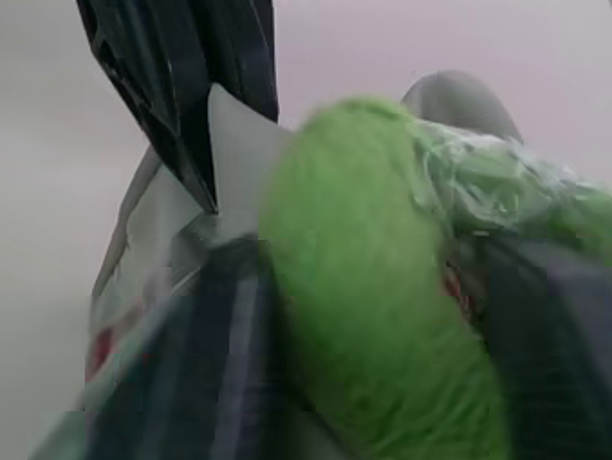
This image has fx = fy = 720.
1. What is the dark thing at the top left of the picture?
It is a black, ridged object that looks like hard plastic, narrowing to a point at its lower end.
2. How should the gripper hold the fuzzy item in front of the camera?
Grip it gently but firmly around its body, since it looks soft and may squash or slip.
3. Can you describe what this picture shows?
A blurry close-up shows a fuzzy green object beside some clear, crinkled plastic, with dark shapes at the bottom, and a black ridged object and grey shapes behind against a pale background.
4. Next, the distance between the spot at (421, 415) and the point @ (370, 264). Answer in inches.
0.8 inches
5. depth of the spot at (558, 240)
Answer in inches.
3.7 inches
